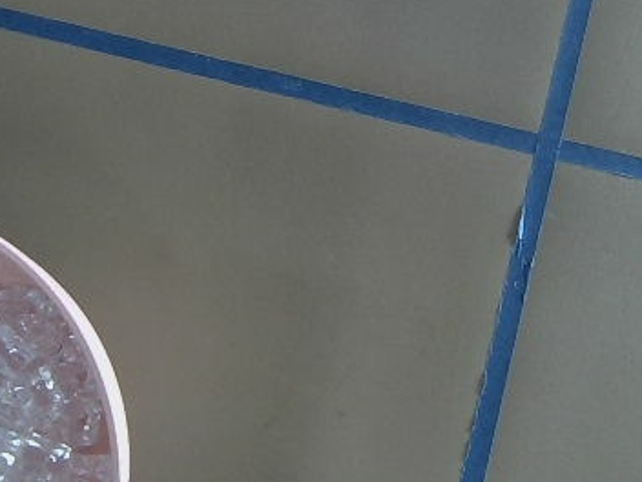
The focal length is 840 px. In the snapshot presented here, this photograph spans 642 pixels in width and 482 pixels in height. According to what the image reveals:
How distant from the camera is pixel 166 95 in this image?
0.392 meters

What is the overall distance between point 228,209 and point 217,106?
0.048m

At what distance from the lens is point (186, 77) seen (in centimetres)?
39.2

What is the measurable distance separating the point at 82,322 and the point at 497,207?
18.9 centimetres

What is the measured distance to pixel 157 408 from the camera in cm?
38.6

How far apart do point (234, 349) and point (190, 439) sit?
44 mm

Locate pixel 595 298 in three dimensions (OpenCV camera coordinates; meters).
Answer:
(0.123, 0.025, 0.382)

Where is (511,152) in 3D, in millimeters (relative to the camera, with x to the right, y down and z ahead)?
(87, -41, 386)

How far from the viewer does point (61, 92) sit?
0.394m

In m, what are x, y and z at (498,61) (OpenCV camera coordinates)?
(0.083, -0.083, 0.387)

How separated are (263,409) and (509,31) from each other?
0.207m

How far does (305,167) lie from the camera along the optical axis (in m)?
0.389

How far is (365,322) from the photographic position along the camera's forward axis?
385 mm

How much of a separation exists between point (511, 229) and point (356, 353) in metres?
0.090

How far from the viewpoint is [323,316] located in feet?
1.265

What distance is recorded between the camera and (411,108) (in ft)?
1.273

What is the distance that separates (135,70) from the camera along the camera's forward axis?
1.290ft

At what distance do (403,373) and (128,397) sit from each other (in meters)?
0.124
